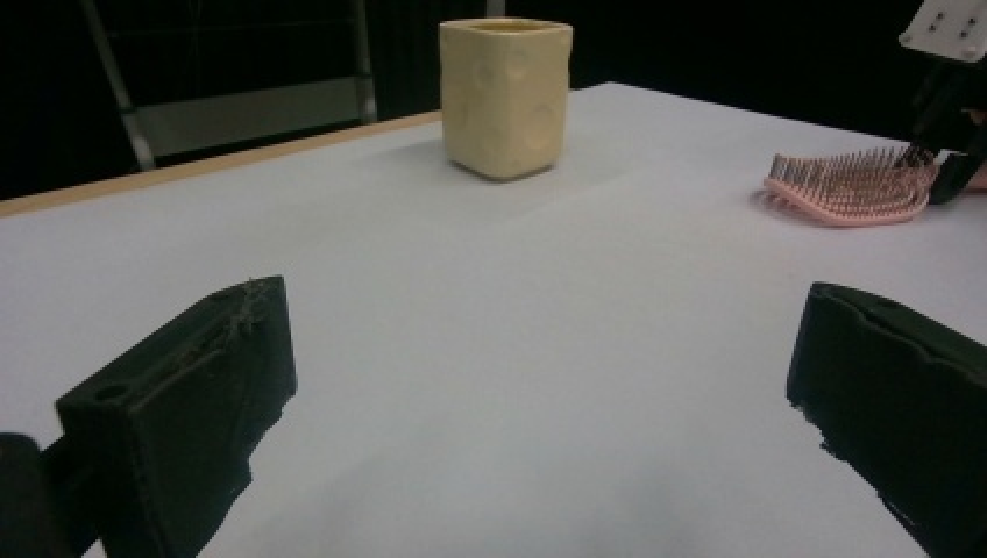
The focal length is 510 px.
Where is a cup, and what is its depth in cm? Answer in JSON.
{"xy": [501, 52], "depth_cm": 34.7}
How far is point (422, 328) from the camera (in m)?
0.25
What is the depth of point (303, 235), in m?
0.32
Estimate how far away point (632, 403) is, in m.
0.21
